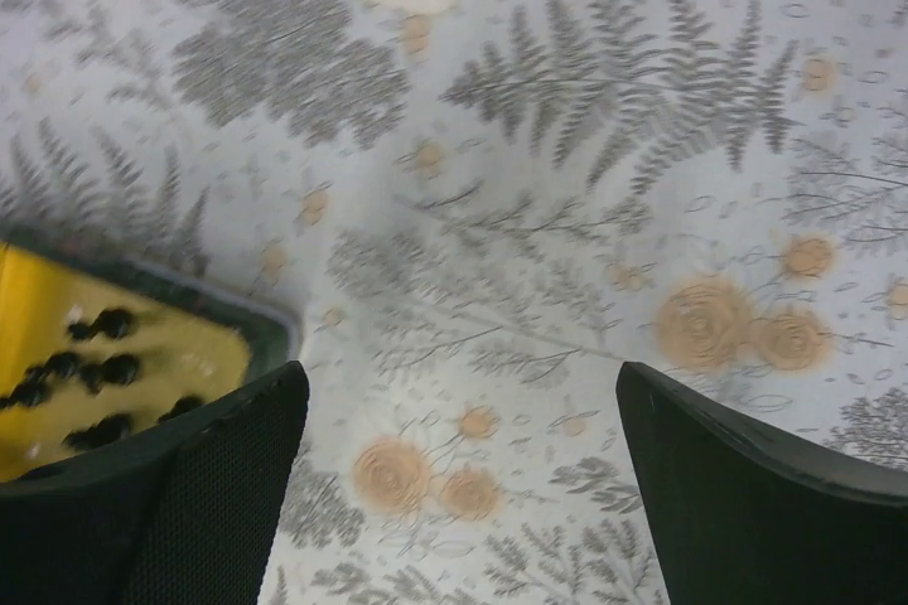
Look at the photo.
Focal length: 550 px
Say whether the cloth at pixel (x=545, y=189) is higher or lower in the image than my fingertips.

higher

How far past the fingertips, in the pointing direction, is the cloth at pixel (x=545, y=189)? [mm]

approximately 127 mm

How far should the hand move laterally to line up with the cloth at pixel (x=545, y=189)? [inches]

right by 1.5 in

